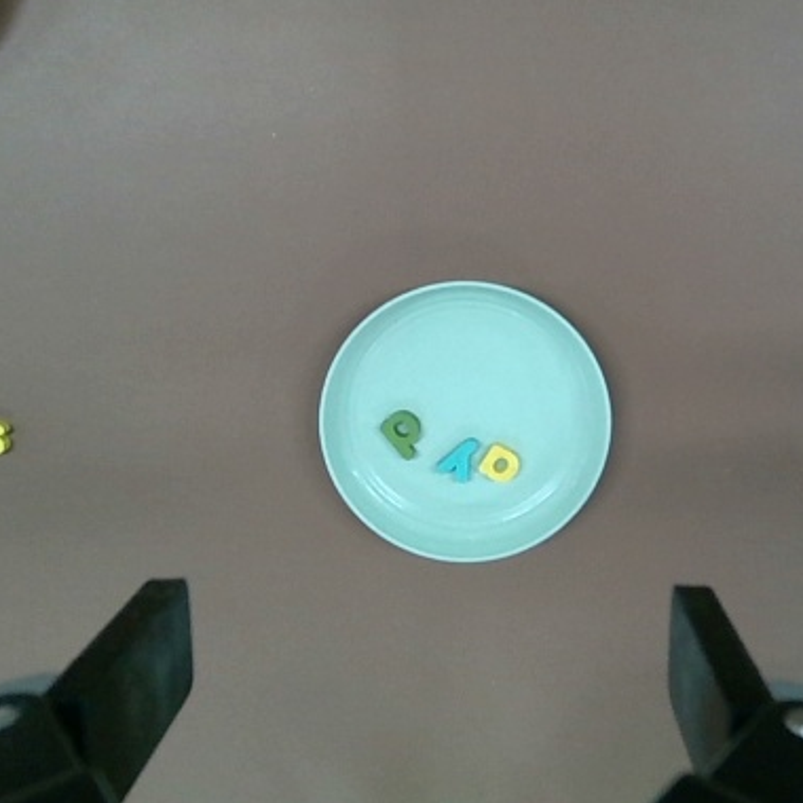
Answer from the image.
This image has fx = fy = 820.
From the camera, how far is the blue plate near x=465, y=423, in centimeters?
57.6 centimeters

